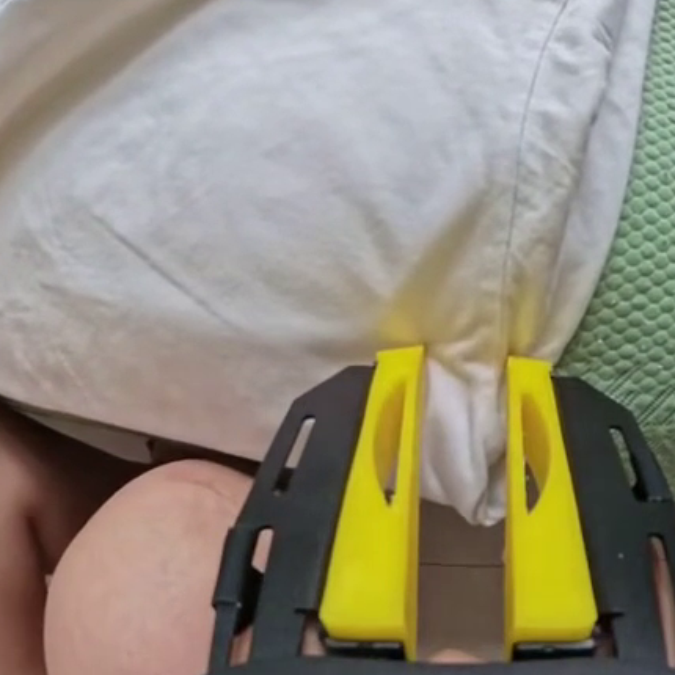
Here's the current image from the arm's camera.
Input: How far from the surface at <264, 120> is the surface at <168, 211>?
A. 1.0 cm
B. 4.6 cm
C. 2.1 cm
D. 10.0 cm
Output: B
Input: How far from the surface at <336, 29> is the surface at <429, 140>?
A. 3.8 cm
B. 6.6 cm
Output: B
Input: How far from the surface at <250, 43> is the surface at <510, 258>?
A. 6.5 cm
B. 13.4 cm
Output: B
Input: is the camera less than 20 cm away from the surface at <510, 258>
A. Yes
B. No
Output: A
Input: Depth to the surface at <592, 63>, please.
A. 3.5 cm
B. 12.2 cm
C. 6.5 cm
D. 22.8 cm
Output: B
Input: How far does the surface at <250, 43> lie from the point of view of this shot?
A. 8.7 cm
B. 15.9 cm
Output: B
